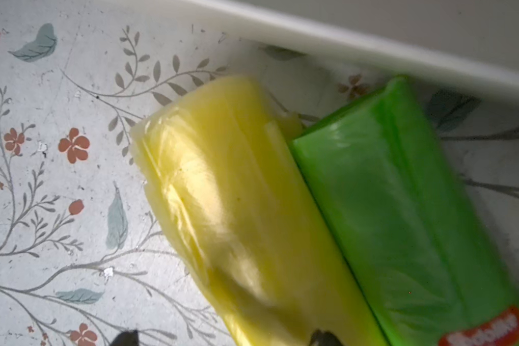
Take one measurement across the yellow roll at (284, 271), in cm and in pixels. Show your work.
Actual size ≈ 4.5 cm
Endpoints: (212, 304), (337, 248)
Size in pixels = sqrt((337 - 212)^2 + (304 - 248)^2) = 137 px
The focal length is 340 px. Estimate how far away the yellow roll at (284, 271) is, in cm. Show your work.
Distance from the camera = focal length * actual size / size in pixels = 340 * 4.5 / 137 = 11.2 cm
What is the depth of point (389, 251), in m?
0.103
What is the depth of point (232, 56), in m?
0.147
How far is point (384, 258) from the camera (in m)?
0.104
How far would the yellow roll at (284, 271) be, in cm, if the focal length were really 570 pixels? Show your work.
Distance from the camera = focal length * actual size / size in pixels = 570 * 4.5 / 137 = 18.7 cm
